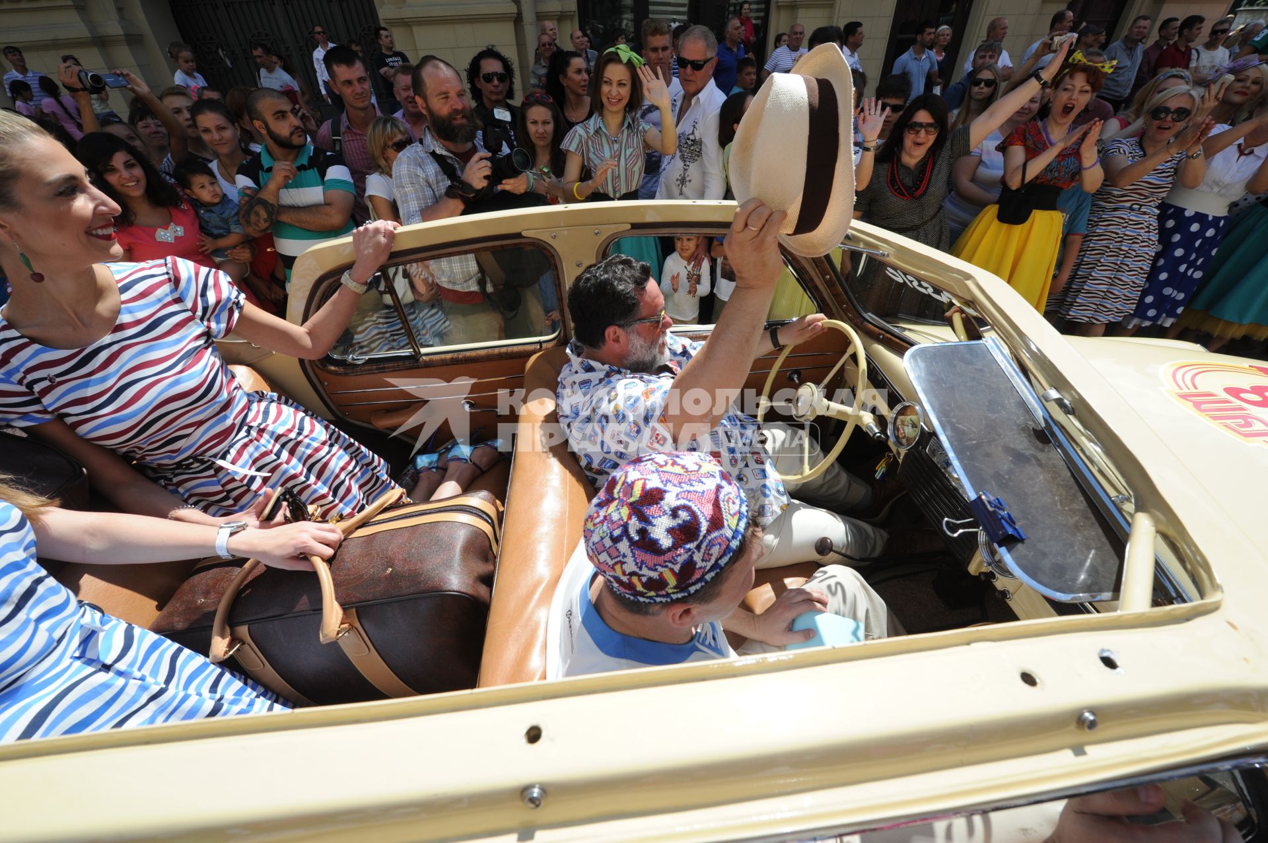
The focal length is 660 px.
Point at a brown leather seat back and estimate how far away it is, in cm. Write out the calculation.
Pixel: (533, 531)
Edge pixels: (512, 681), (558, 346)
Span in the image = √((558 − 512)² + (681 − 346)²) = 338 px
True span ≈ 64.7 cm
Depth = focal length × true span / span in the image = 660 × 64.7 / 338 = 126.3 cm
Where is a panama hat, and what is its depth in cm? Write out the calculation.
Pixel: (802, 150)
Edge pixels: (799, 254), (807, 53)
Span in the image = √((807 − 799)² + (254 − 53)²) = 201 px
True span ≈ 32.1 cm
Depth = focal length × true span / span in the image = 660 × 32.1 / 201 = 105.4 cm
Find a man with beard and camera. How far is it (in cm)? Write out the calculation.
Pixel: (458, 193)
Edge pixels: (432, 56), (489, 340)
Span in the image = √((489 − 432)² + (340 − 56)²) = 290 px
True span ≈ 96.4 cm
Depth = focal length × true span / span in the image = 660 × 96.4 / 290 = 219.4 cm
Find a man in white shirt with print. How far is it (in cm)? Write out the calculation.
Pixel: (683, 575)
Edge pixels: (564, 568), (884, 601)
Span in the image = √((884 − 564)² + (601 − 568)²) = 322 px
True span ≈ 46.0 cm
Depth = focal length × true span / span in the image = 660 × 46.0 / 322 = 94.3 cm
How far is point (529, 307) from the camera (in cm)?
187.4
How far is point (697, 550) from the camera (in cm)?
89.8
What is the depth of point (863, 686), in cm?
74.5
